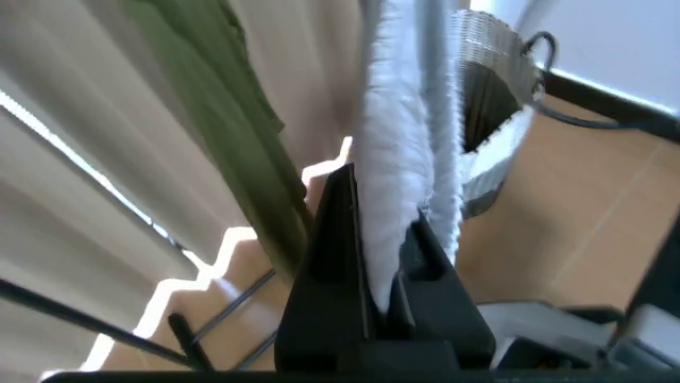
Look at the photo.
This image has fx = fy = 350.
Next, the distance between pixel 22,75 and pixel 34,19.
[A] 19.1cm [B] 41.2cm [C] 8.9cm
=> C
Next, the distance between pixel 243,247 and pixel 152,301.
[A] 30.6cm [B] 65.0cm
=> A
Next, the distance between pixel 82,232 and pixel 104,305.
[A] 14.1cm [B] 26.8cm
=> B
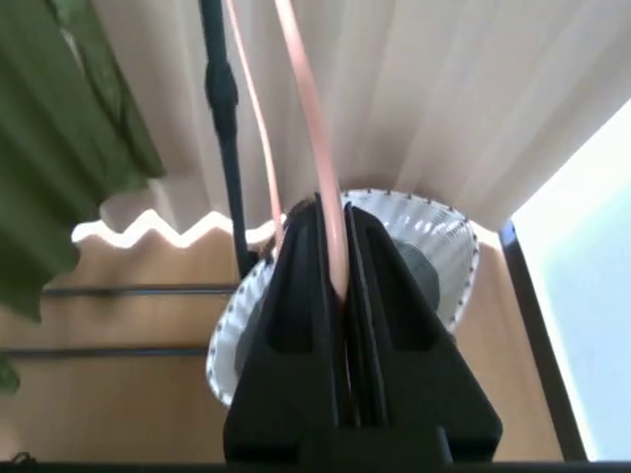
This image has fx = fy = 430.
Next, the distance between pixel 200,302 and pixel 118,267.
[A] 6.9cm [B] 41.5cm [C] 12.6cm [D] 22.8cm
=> D
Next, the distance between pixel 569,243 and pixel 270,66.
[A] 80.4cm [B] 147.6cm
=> A
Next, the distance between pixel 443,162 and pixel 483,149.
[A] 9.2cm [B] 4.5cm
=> A
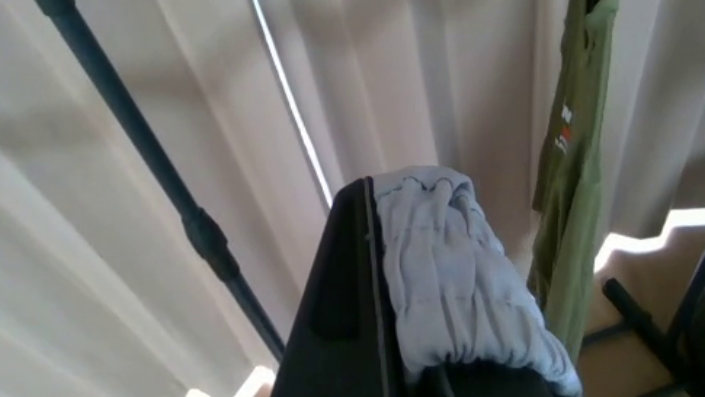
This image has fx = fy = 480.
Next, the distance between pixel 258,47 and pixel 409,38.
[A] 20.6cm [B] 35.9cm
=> A
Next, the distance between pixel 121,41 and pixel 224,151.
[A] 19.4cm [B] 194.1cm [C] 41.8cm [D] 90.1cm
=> A
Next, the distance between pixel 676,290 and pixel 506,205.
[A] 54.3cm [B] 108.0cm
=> A
